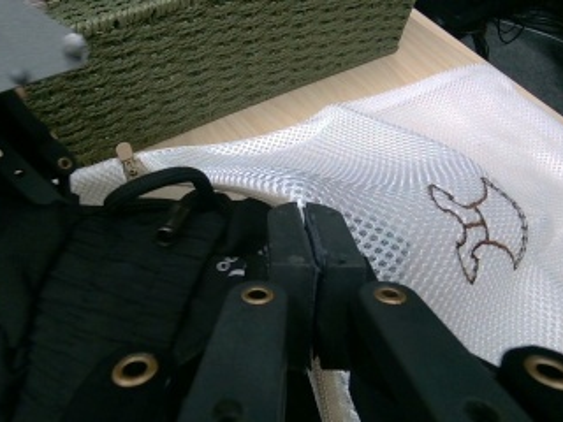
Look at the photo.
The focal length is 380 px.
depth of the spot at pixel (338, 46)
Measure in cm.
37
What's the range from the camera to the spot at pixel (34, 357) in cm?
12
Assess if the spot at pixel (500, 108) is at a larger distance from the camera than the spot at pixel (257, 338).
yes
